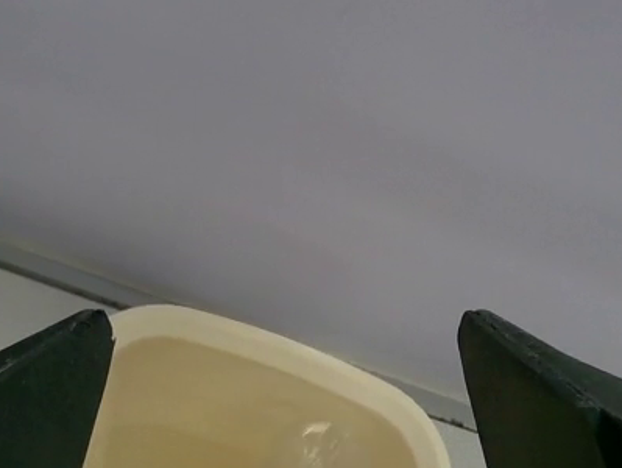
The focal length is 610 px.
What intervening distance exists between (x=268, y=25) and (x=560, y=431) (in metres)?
0.355

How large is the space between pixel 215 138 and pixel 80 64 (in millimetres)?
113

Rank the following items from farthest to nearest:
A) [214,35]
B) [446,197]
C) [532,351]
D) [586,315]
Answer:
[586,315] > [446,197] > [214,35] > [532,351]

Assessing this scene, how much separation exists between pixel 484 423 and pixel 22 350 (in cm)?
9.4

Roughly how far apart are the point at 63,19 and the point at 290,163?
0.191 m

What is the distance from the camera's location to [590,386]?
3.63 inches

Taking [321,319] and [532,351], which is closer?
[532,351]

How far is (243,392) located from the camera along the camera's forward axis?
0.348m

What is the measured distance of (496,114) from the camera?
0.405 meters

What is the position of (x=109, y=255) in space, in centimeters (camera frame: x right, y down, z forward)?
(-20.3, 2.1, 61.2)

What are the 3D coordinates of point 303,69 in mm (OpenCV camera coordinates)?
(-5, -110, 414)

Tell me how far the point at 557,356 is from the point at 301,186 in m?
0.389

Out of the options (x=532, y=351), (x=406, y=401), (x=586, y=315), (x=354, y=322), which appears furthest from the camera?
(x=354, y=322)

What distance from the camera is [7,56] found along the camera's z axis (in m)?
0.465

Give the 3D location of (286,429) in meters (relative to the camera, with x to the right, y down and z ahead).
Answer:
(-0.015, 0.118, 0.365)

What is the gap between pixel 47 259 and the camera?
632 mm

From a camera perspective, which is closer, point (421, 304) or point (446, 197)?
point (446, 197)

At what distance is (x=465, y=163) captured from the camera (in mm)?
438

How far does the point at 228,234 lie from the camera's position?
21.65 inches

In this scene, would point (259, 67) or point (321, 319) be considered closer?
point (259, 67)

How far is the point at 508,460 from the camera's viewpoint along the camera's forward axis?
113 mm

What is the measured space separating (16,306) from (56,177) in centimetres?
14.0

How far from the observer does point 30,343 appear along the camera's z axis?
11.5 cm
